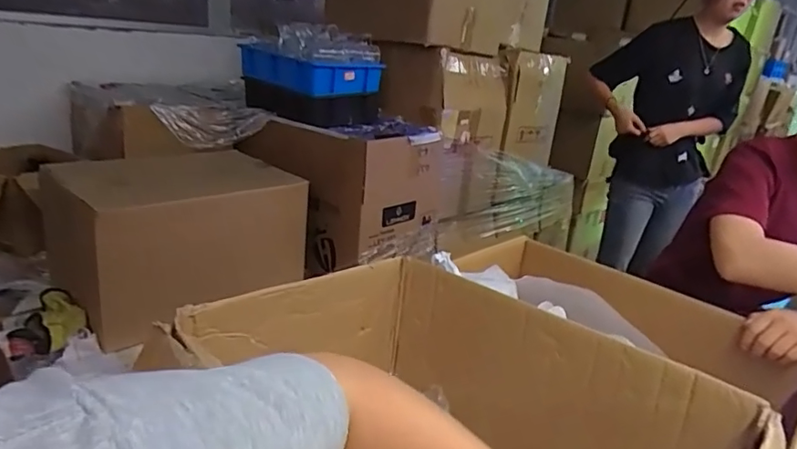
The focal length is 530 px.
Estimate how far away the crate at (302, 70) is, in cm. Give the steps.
Endpoints: (241, 64), (379, 84)
Real size ≈ 41.6 cm
Size in pixels = √((379 − 241)² + (84 − 64)²) = 139 px
Depth = focal length × real size / size in pixels = 530 × 41.6 / 139 = 158.6 cm
